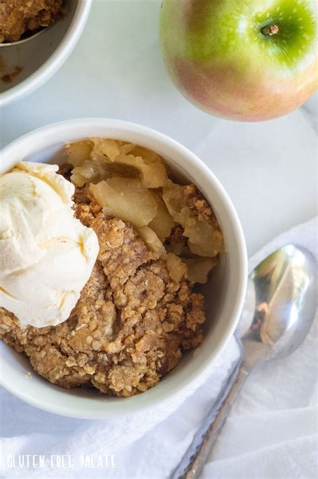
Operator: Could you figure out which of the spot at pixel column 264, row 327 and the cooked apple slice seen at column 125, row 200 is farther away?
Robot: The spot at pixel column 264, row 327.
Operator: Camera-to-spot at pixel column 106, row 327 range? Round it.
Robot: 38 cm.
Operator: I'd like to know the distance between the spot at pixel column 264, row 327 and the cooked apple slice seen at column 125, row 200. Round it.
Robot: 12 cm.
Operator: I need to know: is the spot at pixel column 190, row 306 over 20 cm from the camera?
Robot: Yes.
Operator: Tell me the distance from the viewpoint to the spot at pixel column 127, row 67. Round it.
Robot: 43 cm.
